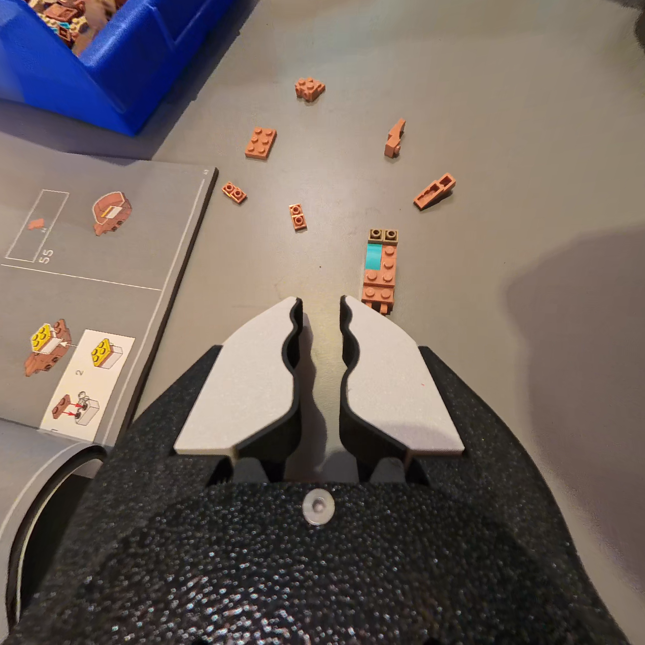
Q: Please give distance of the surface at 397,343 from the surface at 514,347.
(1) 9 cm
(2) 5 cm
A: 1
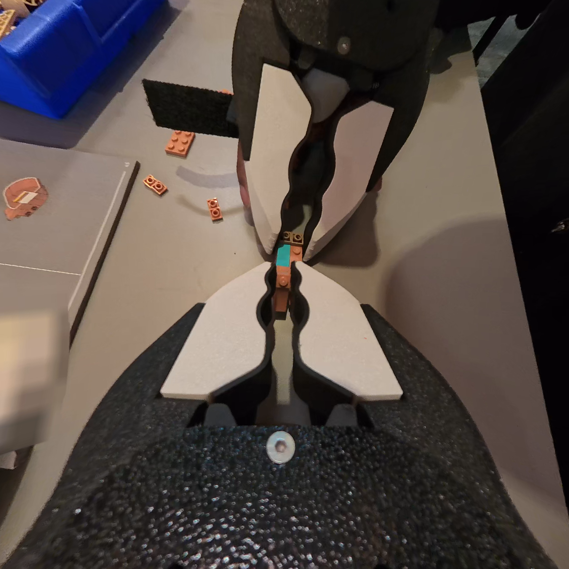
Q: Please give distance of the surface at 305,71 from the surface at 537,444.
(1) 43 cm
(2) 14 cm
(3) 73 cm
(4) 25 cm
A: 4
